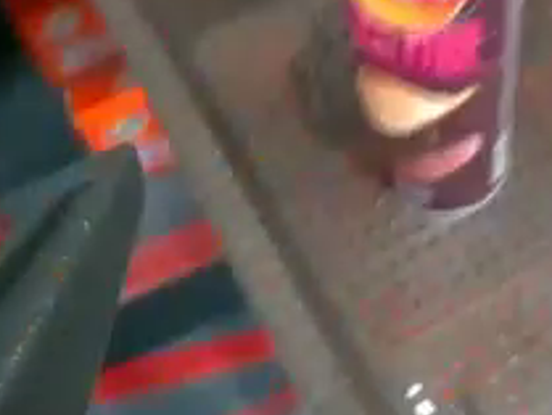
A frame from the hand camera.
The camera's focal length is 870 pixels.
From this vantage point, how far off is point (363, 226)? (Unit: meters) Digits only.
0.455
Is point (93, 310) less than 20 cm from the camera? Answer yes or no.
Yes.
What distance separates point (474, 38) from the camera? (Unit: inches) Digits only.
12.9
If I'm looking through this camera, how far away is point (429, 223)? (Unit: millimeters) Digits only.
449
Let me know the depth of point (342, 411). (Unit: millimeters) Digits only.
296
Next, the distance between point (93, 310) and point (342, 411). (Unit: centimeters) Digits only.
20.0
